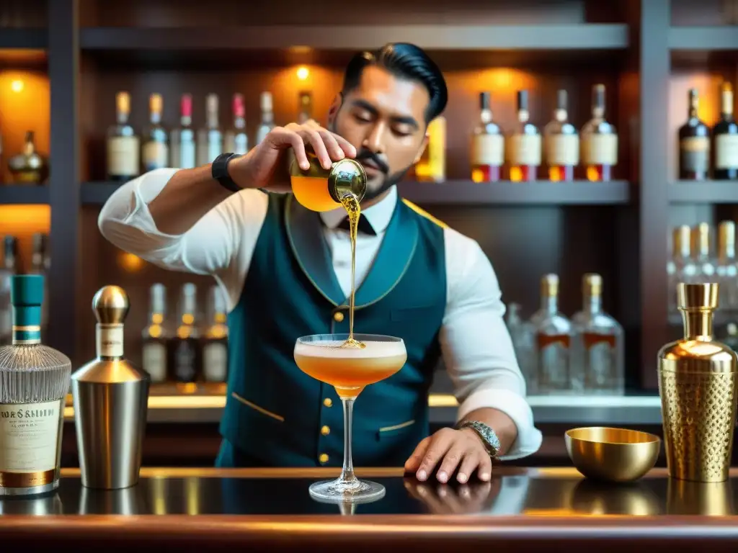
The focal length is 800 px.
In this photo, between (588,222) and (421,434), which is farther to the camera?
(588,222)

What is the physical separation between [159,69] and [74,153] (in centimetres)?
49

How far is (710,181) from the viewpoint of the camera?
8.53 ft

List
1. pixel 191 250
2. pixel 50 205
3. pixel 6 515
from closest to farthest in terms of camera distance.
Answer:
pixel 6 515
pixel 191 250
pixel 50 205

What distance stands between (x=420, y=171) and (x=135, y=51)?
1.03 m

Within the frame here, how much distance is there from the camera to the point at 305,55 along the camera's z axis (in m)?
2.70

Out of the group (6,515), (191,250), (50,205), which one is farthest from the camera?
(50,205)

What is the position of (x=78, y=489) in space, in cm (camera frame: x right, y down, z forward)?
(-38, 28, 105)

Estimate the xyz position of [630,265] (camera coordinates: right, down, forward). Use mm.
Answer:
(885, -38, 2701)

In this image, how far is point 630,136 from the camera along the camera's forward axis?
2.70m

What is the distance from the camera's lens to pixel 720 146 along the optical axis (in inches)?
103

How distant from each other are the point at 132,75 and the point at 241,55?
456 millimetres

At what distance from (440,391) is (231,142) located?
1085 millimetres

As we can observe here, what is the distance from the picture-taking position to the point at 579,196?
8.53ft

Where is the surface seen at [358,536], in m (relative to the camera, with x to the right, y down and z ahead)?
(-0.01, 0.29, 0.88)

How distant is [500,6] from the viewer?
286cm

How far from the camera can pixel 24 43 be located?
2.59 meters

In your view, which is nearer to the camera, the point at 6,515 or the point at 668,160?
the point at 6,515

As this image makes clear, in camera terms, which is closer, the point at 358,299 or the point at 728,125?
the point at 358,299

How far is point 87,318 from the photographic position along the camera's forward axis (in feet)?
8.89

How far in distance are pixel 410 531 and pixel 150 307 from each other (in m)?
2.13

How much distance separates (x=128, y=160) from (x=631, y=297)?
1738mm

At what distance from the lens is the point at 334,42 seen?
2572 millimetres
